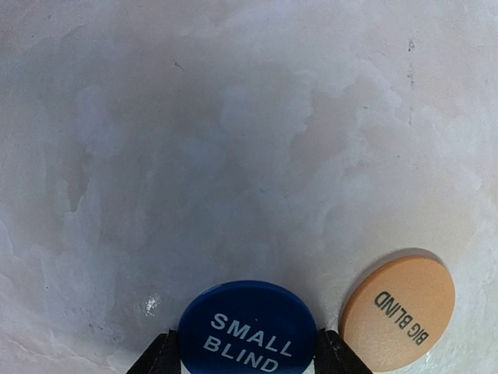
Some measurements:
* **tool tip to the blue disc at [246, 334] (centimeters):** 0.9
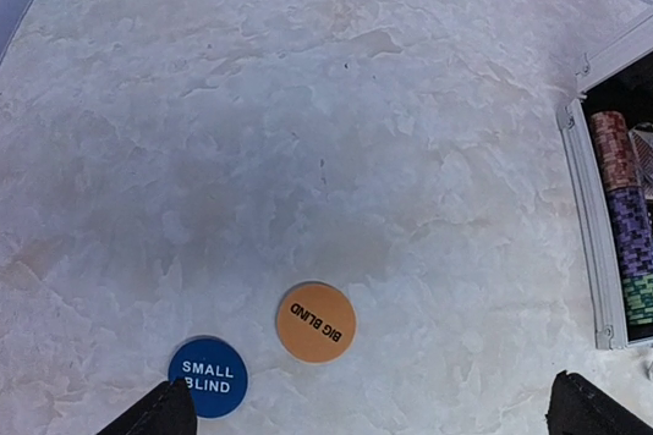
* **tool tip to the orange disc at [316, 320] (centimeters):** 16.7
